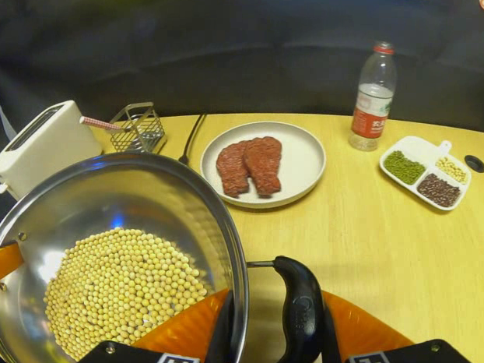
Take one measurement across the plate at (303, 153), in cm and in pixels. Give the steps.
True size ≈ 20.6 cm
Edge pixels: (200, 165), (324, 165)
Apparent size = 324 - 200 = 124 px
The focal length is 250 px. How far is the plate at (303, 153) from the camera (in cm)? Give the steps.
Distance = focal length × true size / apparent size = 250 × 20.6 / 124 = 41.5 cm
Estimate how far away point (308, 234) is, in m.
0.33
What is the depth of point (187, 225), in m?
0.21
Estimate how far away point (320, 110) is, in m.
0.54
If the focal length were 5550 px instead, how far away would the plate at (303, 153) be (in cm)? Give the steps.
Distance = focal length × true size / apparent size = 5550 × 20.6 / 124 = 922.0 cm
